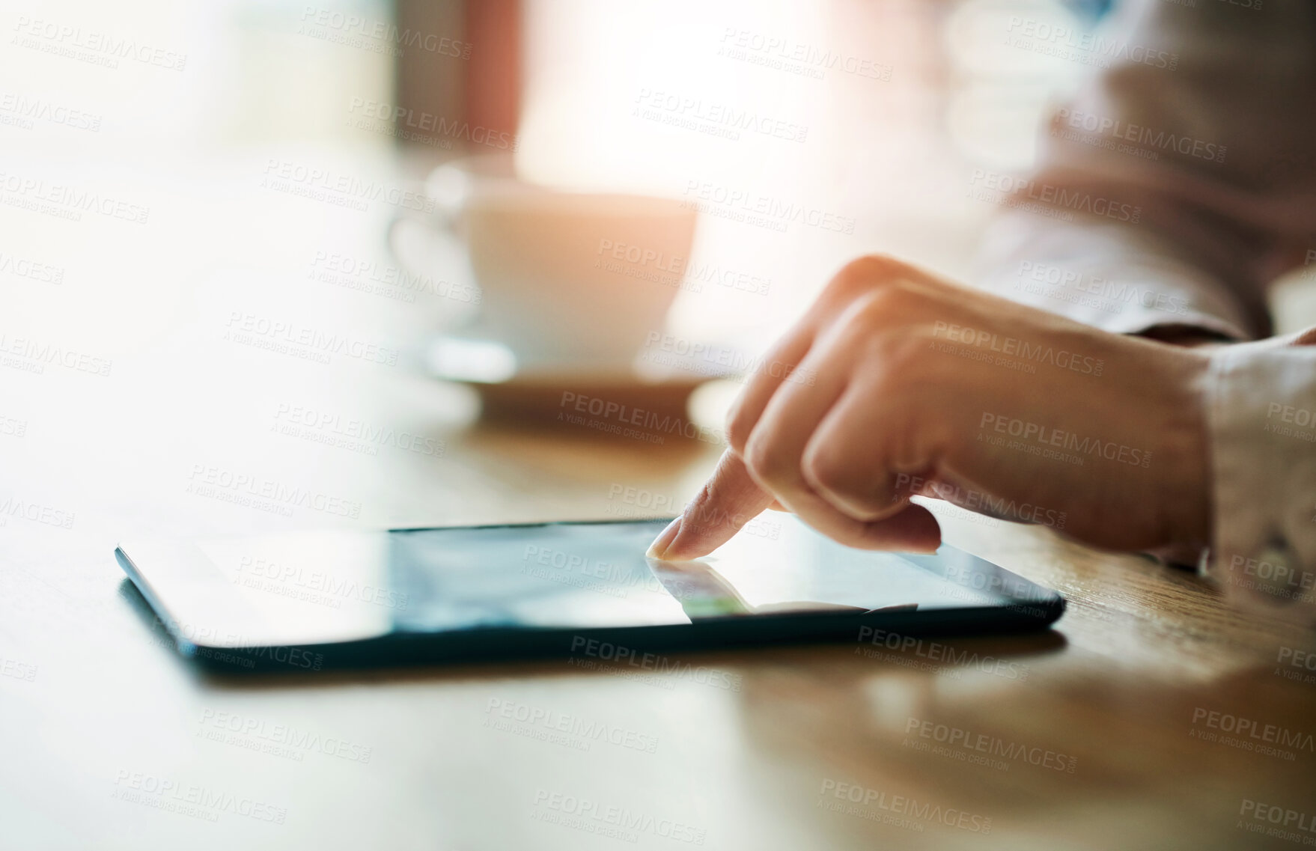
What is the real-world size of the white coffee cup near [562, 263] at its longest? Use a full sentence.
Measured along its longest side, the white coffee cup near [562, 263] is about 10.7 cm.
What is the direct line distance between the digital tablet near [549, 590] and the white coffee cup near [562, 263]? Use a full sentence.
Between the digital tablet near [549, 590] and the white coffee cup near [562, 263], the distance is 26.6 cm.
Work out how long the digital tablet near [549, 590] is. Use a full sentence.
In the real world, the longest dimension of the digital tablet near [549, 590] is about 19.5 cm.
